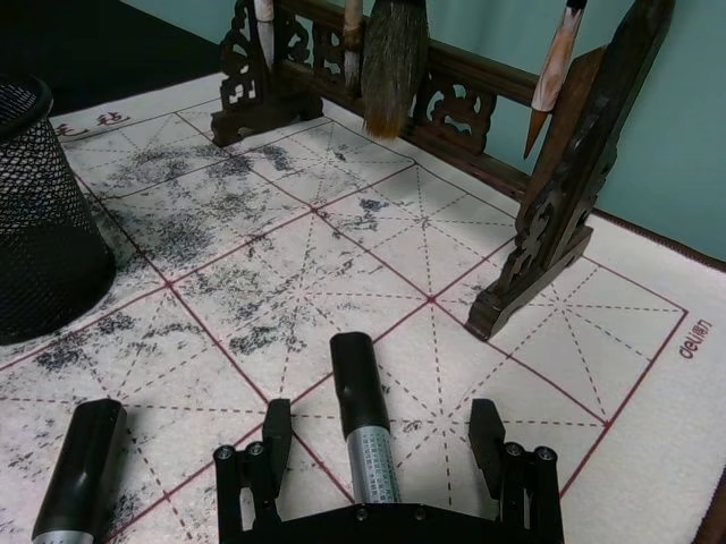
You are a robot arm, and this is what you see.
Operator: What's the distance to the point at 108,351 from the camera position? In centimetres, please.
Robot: 21.1
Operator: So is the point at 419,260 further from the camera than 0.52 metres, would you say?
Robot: Nope
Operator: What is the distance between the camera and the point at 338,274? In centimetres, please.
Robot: 25.5
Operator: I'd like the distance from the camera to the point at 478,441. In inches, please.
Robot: 5.9
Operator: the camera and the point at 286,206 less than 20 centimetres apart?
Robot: Nope
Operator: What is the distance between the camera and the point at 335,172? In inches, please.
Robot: 13.2
